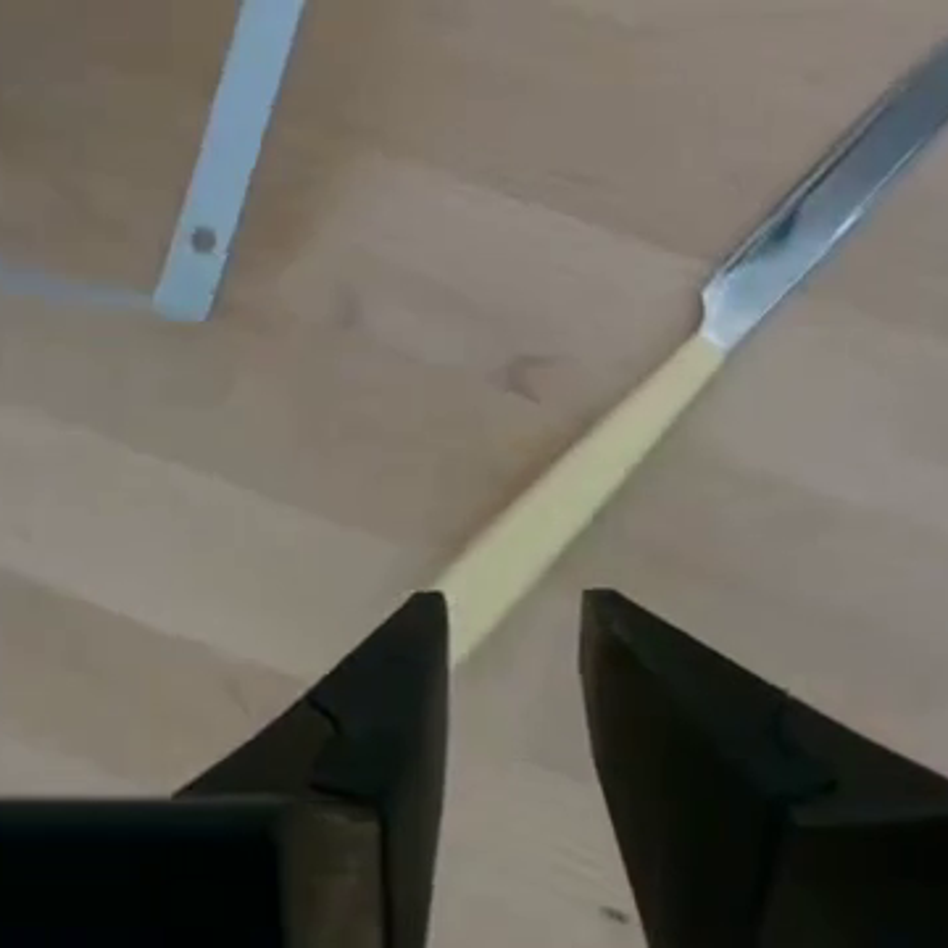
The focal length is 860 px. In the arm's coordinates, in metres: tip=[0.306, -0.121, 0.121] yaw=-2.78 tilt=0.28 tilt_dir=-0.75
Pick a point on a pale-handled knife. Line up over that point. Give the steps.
Pale-handled knife: at (583, 501)
Where the gripper would land: (526, 500)
Gap right in the picture ≈ 0.015 m
Gap up in the picture ≈ 0.001 m
Picture right, in the arm's axes = (cos(yaw), sin(yaw)) = (cos(-2.78), sin(-2.78)) = (-0.935, -0.354)
Picture up, in the arm's axes = (-sin(yaw), cos(yaw)) = (0.354, -0.935)
Move = gap right · picture right + gap up · picture up = 0.015 · (-0.935, -0.354) + 0.001 · (0.354, -0.935) = (-0.014, -0.006) m
Goal = tip + move = (0.306, -0.121) + (-0.014, -0.006) = (0.292, -0.127) m
Length of the move = √((-0.014)² + (-0.006)²) = 0.015 m
Lined up before the move (within 0.02 m)? 0.015 < 0.02, so yes
